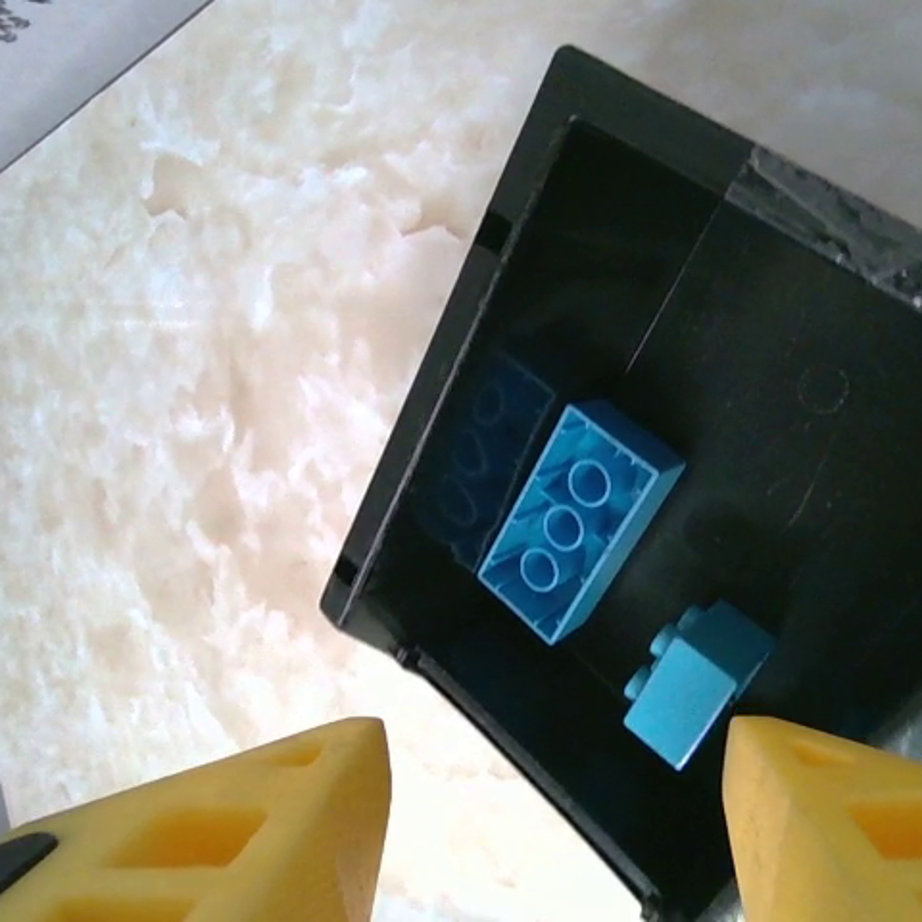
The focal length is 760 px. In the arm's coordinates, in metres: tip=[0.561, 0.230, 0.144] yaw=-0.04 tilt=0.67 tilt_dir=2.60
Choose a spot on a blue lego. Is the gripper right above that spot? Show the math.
Blue lego: pixel (604, 475)
Going straight down, the gripper lands at: (826, 546)
Gap right in the image ~ -0.056 m
Gap up in the image ~ 0.017 m
Image right, in the arm's axes = (cos(yaw), sin(yaw)) = (cos(-0.04), sin(-0.04)) = (0.999, -0.040)
Image up, in the arm's axes = (-sin(yaw), cos(yaw)) = (0.040, 0.999)
Move = gap right * image right + gap up * image up = -0.056 * (0.999, -0.040) + 0.017 * (0.040, 0.999) = (-0.055, 0.019) m
Goal = tip + move = (0.561, 0.230) + (-0.055, 0.019) = (0.506, 0.249) m
Length of the move = sqrt((-0.055)**2 + 0.019**2) = 0.058 m
Lined up (within 0.02 m)? 0.058 >= 0.02, so no
